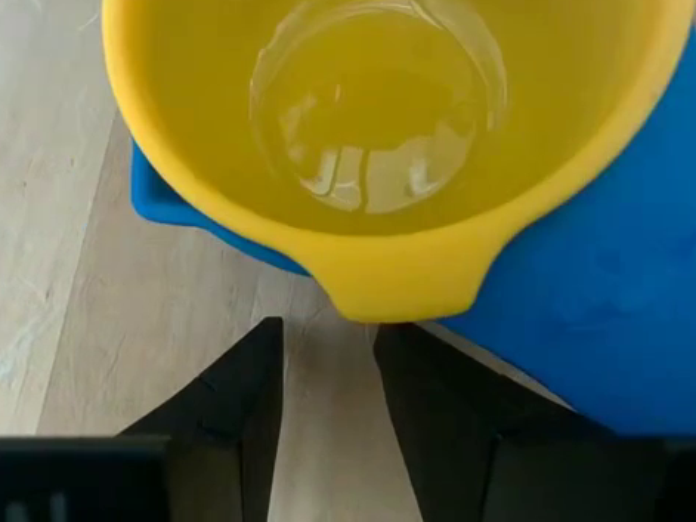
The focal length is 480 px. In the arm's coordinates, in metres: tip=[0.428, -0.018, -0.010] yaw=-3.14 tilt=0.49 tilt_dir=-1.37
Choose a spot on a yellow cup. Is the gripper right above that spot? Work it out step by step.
Yellow cup: at (374, 123)
Going straight down, the gripper lands at: (336, 343)
Gap right in the image ≈ 0.009 m
Gap up in the image ≈ 0.048 m
Image right, in the arm's axes = (cos(yaw), sin(yaw)) = (cos(-3.14), sin(-3.14)) = (-1.000, -0.002)
Image up, in the arm's axes = (-sin(yaw), cos(yaw)) = (0.002, -1.000)
Move = gap right × image right + gap up × image up = 0.009 × (-1.000, -0.002) + 0.048 × (0.002, -1.000) = (-0.009, -0.048) m
Goal = tip + move = (0.428, -0.018) + (-0.009, -0.048) = (0.419, -0.066) m
Distance to move = √((-0.009)² + (-0.048)²) = 0.049 m
Lined up (within 0.02 m)? 0.049 ≥ 0.02, so no
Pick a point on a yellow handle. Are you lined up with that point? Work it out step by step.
Yellow handle: at (401, 278)
Going straight down, the gripper lands at: (336, 343)
Gap right in the image ≈ 0.009 m
Gap up in the image ≈ 0.011 m
Image right, in the arm's axes = (cos(yaw), sin(yaw)) = (cos(-3.14), sin(-3.14)) = (-1.000, -0.002)
Image up, in the arm's axes = (-sin(yaw), cos(yaw)) = (0.002, -1.000)
Move = gap right × image right + gap up × image up = 0.009 × (-1.000, -0.002) + 0.011 × (0.002, -1.000) = (-0.009, -0.011) m
Goal = tip + move = (0.428, -0.018) + (-0.009, -0.011) = (0.419, -0.029) m
Distance to move = √((-0.009)² + (-0.011)²) = 0.014 m
Lined up (within 0.02 m)? 0.014 < 0.02, so yes
